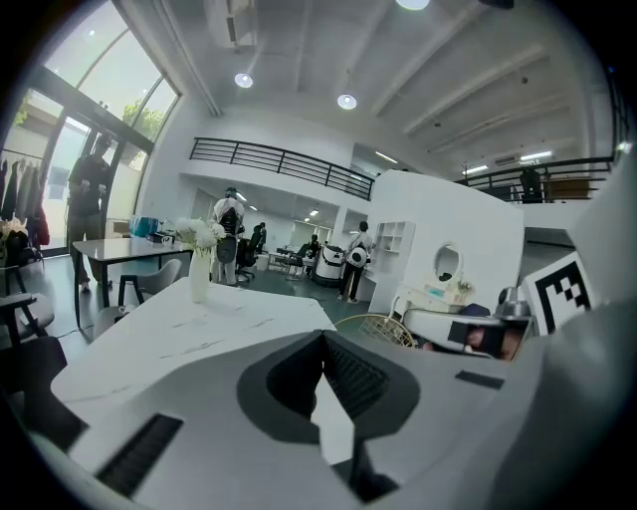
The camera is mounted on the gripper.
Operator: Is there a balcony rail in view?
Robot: Yes.
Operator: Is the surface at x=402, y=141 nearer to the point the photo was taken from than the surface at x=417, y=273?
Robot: No.
